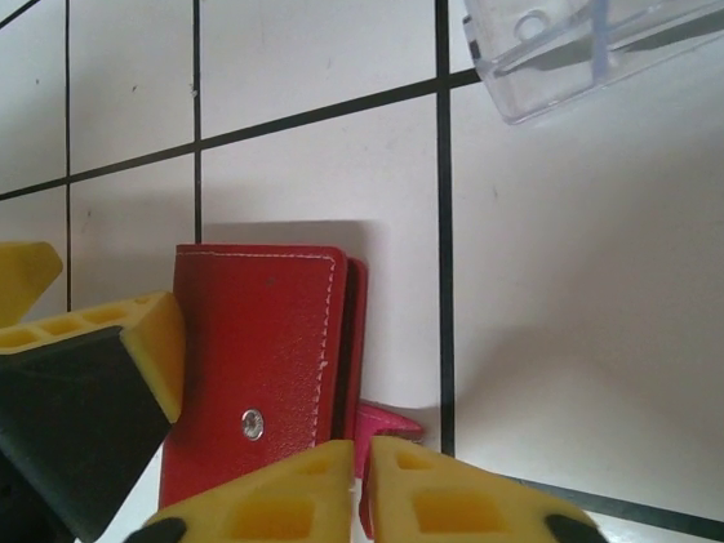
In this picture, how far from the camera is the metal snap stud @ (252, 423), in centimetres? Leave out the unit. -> 14.5
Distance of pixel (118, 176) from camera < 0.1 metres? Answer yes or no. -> no
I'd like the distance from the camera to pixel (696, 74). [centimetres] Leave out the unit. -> 10.1
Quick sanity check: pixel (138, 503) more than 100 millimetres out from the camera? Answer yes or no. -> yes
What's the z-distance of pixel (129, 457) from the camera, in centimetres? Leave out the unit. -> 13.6
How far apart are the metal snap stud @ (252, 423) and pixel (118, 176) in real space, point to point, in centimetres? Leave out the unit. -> 13.6
